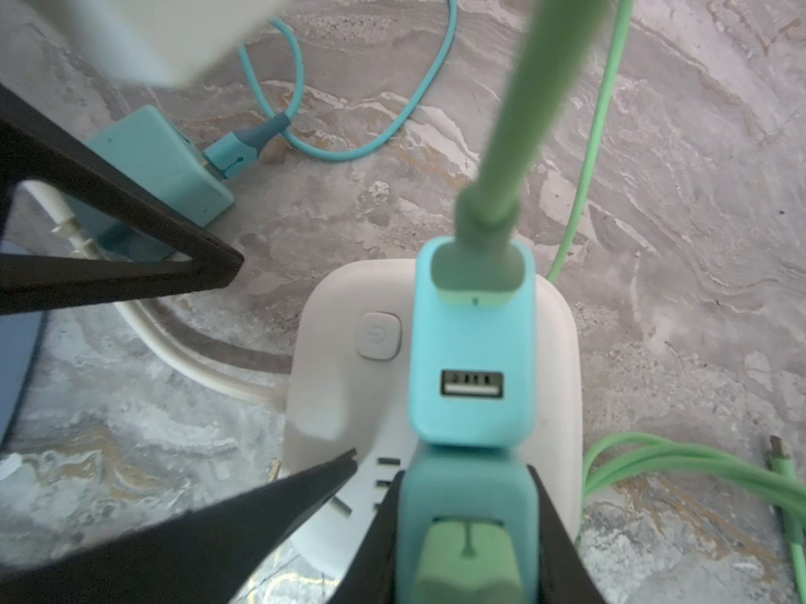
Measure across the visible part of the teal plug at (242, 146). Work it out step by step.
Real span ~ 3.6 cm
Endpoints: (213, 167), (286, 115)
Span in pixels = sqrt((286 - 213)**2 + (167 - 115)**2) = 90 px
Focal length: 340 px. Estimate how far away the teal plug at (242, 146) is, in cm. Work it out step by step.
Distance = focal length * real span / span in pixels = 340 * 3.6 / 90 = 13.6 cm
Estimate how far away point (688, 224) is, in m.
0.162
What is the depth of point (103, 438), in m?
0.137
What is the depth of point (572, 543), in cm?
6.4
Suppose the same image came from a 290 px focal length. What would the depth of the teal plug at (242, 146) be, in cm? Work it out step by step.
Distance = focal length * real span / span in pixels = 290 * 3.6 / 90 = 11.6 cm
